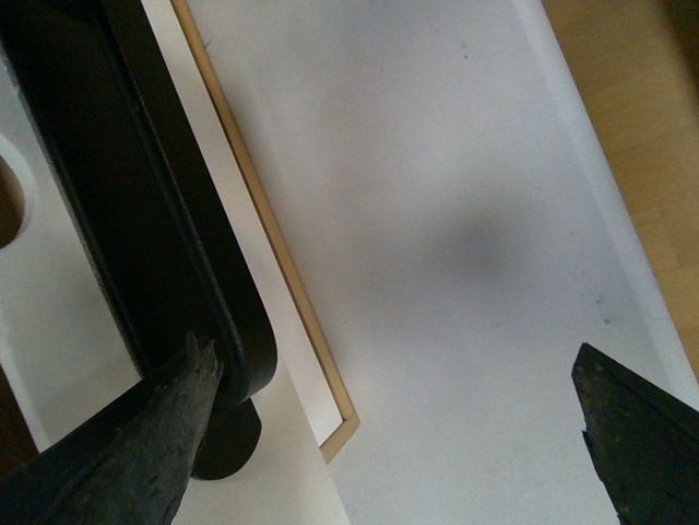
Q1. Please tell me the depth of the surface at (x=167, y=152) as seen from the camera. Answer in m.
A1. 0.112 m

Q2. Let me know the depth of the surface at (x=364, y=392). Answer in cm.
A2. 31.3 cm

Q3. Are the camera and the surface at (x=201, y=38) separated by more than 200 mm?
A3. yep

